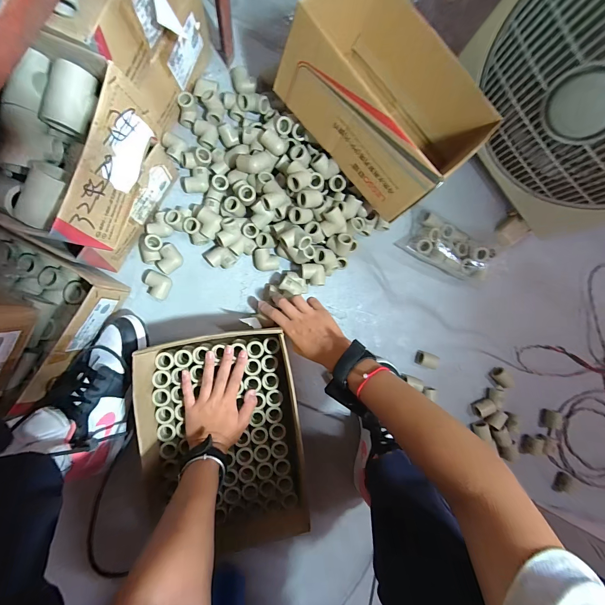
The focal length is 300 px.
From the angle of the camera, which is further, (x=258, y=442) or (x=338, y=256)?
(x=338, y=256)

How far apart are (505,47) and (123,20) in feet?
1.704

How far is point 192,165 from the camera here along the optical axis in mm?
523

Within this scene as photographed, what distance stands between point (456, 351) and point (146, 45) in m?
0.728

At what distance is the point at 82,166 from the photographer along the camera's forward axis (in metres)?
0.311

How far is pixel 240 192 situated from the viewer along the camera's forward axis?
0.501m

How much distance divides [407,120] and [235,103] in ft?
1.073

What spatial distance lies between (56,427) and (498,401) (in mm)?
758

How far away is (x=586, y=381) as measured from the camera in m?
0.629

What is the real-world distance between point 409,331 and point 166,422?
18.55 inches

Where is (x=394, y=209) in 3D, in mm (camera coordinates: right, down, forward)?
(146, -146, 468)

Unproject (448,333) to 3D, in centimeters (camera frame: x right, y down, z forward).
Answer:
(30.5, 6.4, 61.9)

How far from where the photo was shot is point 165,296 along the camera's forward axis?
52.1cm

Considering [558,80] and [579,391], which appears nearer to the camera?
[558,80]

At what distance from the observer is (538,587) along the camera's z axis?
180 millimetres

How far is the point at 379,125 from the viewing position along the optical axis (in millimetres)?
396

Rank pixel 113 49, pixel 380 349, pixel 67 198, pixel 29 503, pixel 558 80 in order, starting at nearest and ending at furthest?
pixel 29 503 < pixel 67 198 < pixel 113 49 < pixel 558 80 < pixel 380 349

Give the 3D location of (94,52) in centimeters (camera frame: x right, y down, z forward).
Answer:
(-22.9, -27.6, 32.6)

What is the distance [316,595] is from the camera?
0.567 metres

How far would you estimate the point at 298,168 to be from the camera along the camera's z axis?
486mm

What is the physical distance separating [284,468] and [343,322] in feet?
0.910

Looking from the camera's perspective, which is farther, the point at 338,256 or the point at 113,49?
the point at 338,256

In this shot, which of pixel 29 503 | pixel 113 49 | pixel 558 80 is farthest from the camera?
pixel 558 80
